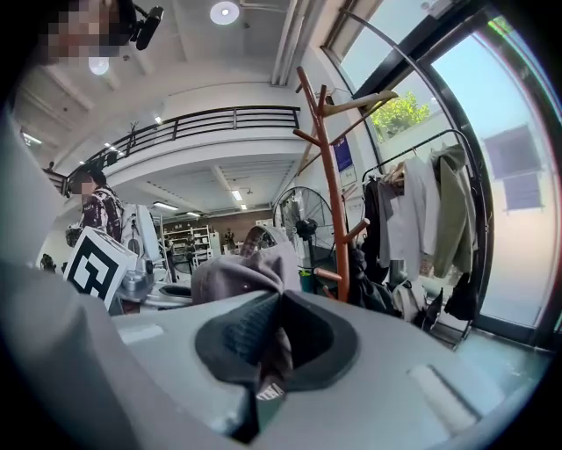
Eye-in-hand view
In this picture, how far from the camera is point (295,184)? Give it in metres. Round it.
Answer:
About 3.40m.
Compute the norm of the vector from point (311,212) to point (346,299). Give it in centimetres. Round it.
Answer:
About 209cm.
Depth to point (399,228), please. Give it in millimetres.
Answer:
About 821mm.
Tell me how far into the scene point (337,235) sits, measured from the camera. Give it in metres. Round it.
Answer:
About 0.33m.
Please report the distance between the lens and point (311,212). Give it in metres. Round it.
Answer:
About 2.33m.
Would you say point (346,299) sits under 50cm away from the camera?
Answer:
Yes.
